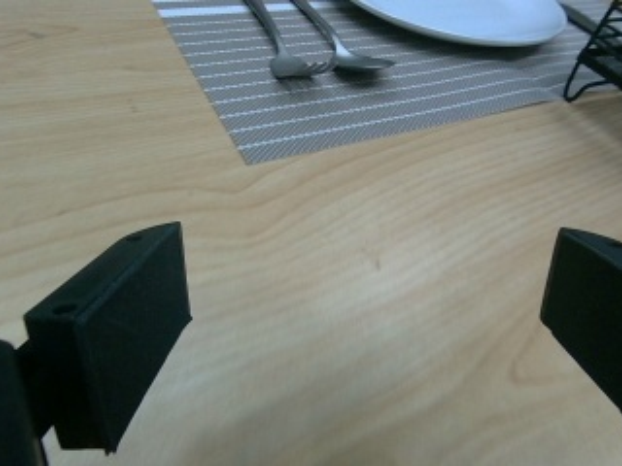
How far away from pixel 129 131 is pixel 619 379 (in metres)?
0.20

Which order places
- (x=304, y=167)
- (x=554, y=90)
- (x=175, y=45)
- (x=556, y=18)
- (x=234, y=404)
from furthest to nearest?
1. (x=556, y=18)
2. (x=554, y=90)
3. (x=175, y=45)
4. (x=304, y=167)
5. (x=234, y=404)

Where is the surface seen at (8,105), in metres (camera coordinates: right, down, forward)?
(-0.142, -0.060, 0.202)

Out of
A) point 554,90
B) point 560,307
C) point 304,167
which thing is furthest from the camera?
point 554,90

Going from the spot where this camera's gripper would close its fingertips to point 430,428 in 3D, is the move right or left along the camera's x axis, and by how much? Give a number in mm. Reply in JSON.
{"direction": "right", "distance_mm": 23}

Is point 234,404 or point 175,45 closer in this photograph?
point 234,404

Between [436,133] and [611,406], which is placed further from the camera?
[436,133]

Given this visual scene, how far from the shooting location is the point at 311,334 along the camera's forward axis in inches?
5.69

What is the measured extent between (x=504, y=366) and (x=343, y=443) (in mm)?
64

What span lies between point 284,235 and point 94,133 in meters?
0.10

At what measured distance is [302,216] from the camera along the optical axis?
0.18m

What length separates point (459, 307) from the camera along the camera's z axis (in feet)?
0.52

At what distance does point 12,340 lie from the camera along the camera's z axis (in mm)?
132

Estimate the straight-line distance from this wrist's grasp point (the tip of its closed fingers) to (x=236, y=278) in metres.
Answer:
0.06

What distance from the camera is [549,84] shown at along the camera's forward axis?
287 mm

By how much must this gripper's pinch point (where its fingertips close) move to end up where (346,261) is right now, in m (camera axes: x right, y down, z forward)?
(0.000, 0.004, 0.054)

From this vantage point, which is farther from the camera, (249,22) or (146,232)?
(249,22)

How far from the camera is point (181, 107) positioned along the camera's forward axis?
0.22 meters

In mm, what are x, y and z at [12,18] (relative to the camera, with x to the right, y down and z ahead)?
(-175, -126, 252)

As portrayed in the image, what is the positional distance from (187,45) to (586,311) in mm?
253

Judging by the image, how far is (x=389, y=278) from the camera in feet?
0.54

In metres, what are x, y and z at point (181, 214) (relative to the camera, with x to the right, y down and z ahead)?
(-0.052, -0.007, 0.172)

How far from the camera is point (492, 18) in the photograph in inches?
13.34

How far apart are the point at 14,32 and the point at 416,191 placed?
24.2 cm

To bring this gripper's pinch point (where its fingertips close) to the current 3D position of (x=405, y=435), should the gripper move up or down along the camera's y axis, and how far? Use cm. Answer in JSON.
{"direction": "down", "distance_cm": 5.4}

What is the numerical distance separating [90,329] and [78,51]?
0.23 m

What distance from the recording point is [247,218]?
17.5cm
